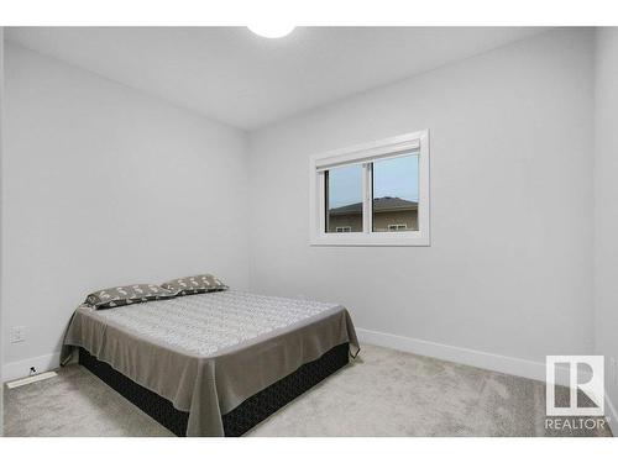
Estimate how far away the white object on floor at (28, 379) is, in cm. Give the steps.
Edges: (6, 386), (57, 372)
Actual size ≈ 39.2 cm
Apparent size = sqrt((57 - 6)^2 + (386 - 372)^2) = 53 px
Focal length ≈ 330 px
Depth = focal length * actual size / apparent size = 330 * 39.2 / 53 = 244.1 cm
